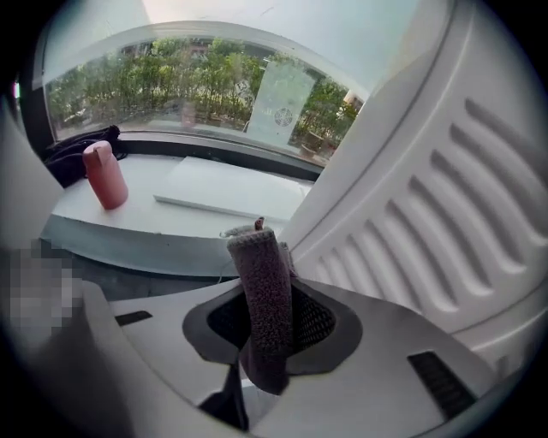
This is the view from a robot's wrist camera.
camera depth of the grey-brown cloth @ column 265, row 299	6.9 centimetres
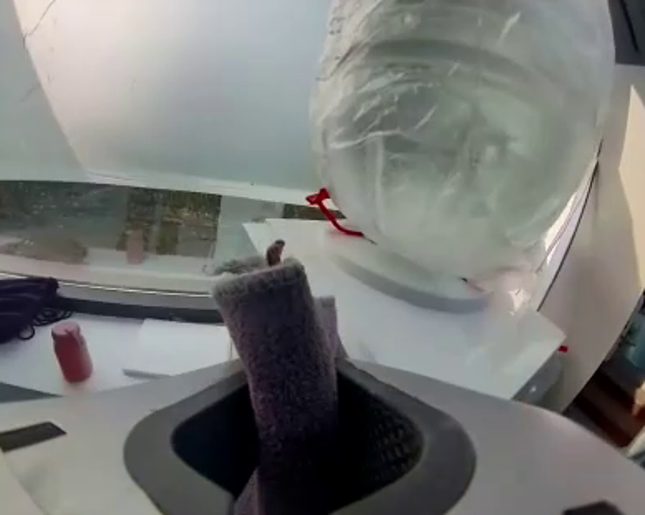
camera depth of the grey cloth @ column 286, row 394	7.5 centimetres
